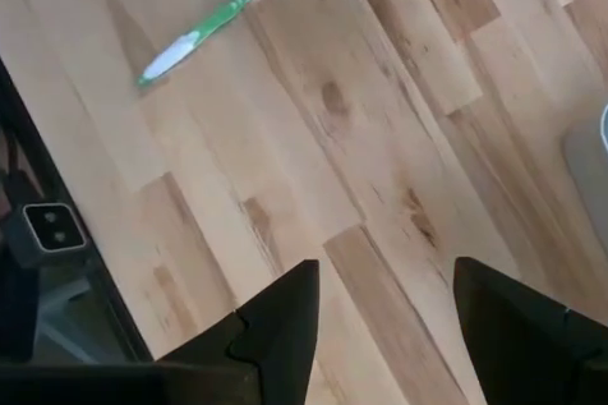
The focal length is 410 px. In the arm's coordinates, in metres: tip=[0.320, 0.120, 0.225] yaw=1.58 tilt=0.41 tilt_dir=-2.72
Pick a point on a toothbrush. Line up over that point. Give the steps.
Toothbrush: at (225, 12)
Where the gripper would land: (415, 228)
Gap right in the picture ~ -0.164 m
Gap up in the picture ~ 0.187 m
Picture right, in the arm's axes = (cos(yaw), sin(yaw)) = (cos(1.58), sin(1.58)) = (-0.009, 1.000)
Picture up, in the arm's axes = (-sin(yaw), cos(yaw)) = (-1.000, -0.009)
Move = gap right * picture right + gap up * picture up = -0.164 * (-0.009, 1.000) + 0.187 * (-1.000, -0.009) = (-0.186, -0.166) m
Target = tip + move = (0.320, 0.120) + (-0.186, -0.166) = (0.134, -0.046) m
Length of the move = sqrt((-0.186)**2 + (-0.166)**2) = 0.249 m
Lined up already (within 0.02 m)? 0.249 >= 0.02, so no
